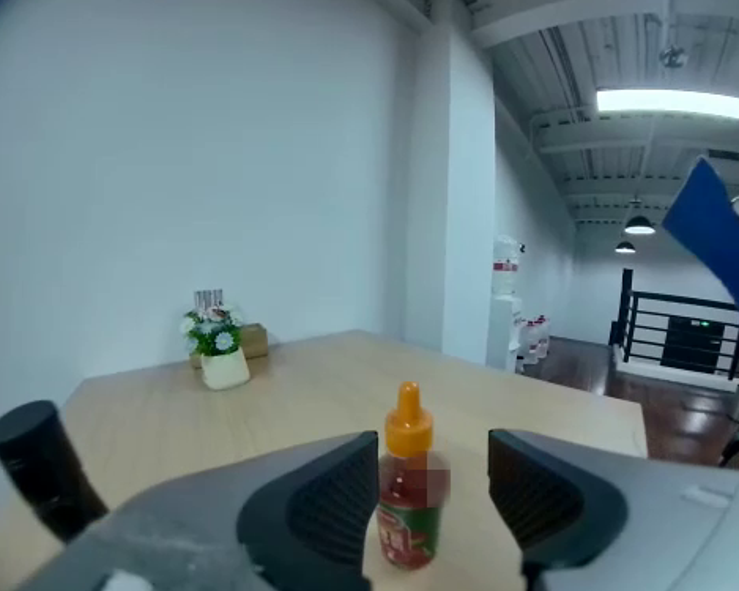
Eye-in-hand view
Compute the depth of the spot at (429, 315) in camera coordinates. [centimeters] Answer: 111.9 centimeters or so.
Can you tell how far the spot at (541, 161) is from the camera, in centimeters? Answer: About 238.4 centimeters from the camera.
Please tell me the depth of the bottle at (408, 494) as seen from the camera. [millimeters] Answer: The bottle at (408, 494) sits about 123 millimeters away.
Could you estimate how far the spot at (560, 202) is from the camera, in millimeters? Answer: 3182 millimeters or so.
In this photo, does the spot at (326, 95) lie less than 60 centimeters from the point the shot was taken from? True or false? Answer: False
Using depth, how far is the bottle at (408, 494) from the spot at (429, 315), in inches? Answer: About 40.6 inches apart.
